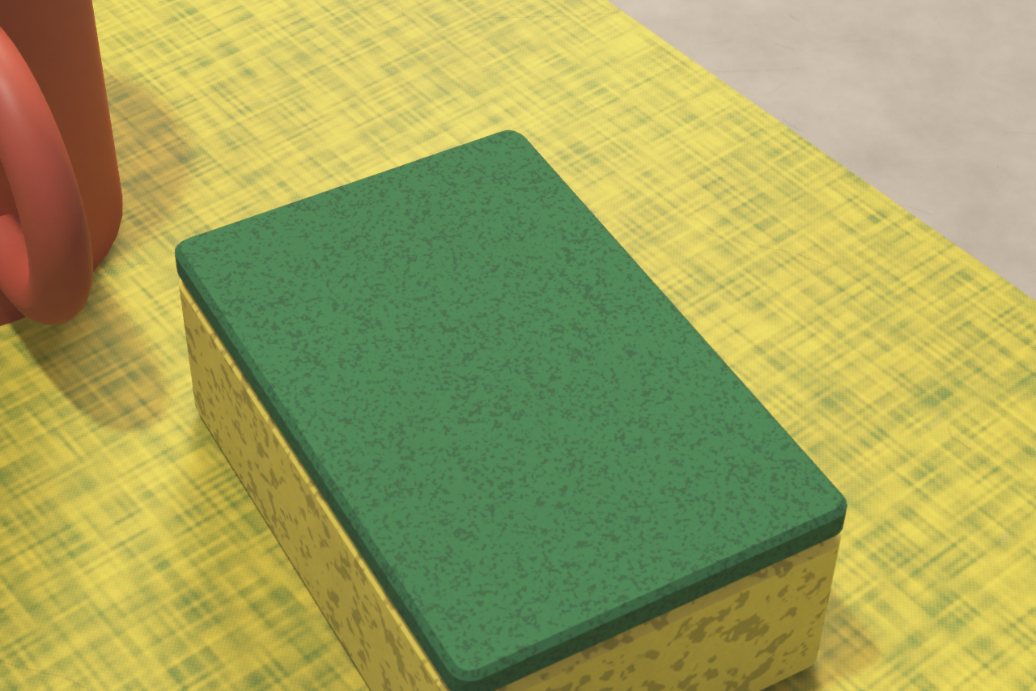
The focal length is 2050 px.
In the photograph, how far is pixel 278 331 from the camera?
12.34 inches

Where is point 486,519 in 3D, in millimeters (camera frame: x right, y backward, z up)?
(-4, -287, -24)

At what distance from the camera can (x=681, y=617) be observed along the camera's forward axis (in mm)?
286

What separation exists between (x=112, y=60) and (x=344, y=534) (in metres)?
0.166

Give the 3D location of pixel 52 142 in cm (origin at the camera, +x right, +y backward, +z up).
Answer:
(-7.0, -30.9, 3.1)

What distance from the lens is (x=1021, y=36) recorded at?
4.849 ft

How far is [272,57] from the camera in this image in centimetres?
42.6

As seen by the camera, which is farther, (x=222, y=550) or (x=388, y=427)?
(x=222, y=550)

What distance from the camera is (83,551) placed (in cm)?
33.1

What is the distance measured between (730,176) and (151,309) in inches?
4.53

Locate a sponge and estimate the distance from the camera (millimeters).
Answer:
[503, 440], 298 millimeters

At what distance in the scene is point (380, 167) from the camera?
40.1 centimetres

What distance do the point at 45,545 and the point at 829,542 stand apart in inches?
5.00

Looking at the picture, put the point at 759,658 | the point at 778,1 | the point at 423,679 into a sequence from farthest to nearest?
1. the point at 778,1
2. the point at 759,658
3. the point at 423,679

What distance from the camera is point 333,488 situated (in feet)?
0.957

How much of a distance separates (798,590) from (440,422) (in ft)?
0.189

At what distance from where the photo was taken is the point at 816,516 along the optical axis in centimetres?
28.9

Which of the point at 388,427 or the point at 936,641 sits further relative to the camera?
the point at 936,641
